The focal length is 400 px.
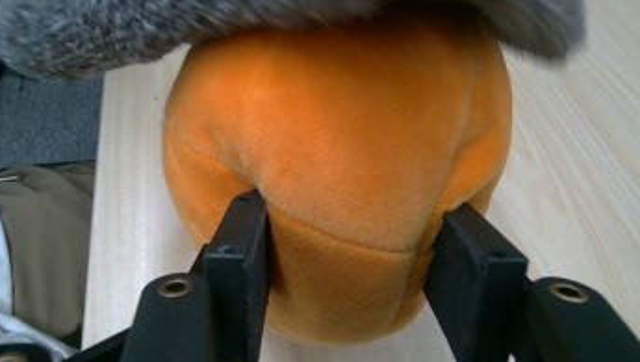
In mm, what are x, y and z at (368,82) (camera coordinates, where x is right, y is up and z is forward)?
(10, 20, 81)

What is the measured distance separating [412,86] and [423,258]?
38 mm

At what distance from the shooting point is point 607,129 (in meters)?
0.281

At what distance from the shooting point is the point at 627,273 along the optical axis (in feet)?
0.719

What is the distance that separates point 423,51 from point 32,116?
1.258 m

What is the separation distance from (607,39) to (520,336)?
36.5 cm

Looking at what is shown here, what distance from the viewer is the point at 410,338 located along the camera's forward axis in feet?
0.614

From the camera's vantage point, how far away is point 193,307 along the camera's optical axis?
61 mm

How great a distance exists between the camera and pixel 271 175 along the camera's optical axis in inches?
3.24

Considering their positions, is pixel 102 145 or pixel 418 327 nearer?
pixel 418 327

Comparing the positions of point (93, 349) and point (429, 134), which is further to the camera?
point (429, 134)

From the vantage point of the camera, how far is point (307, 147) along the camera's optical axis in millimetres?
92

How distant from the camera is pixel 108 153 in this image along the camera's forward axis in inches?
8.87

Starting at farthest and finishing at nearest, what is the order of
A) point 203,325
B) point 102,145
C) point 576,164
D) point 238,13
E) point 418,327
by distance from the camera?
1. point 576,164
2. point 102,145
3. point 418,327
4. point 238,13
5. point 203,325

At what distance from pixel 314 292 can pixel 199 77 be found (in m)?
0.055

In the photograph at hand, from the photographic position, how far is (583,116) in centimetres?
28.6

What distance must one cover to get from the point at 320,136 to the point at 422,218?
0.102 feet

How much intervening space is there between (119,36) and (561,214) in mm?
240

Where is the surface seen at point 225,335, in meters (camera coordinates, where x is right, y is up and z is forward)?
(-0.017, -0.028, 0.072)

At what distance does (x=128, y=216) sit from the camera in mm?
205

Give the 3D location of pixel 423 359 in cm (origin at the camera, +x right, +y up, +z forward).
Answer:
(4.7, -8.1, 18.3)

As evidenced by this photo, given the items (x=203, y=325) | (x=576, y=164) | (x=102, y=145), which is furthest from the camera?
(x=576, y=164)

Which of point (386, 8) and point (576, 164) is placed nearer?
point (386, 8)
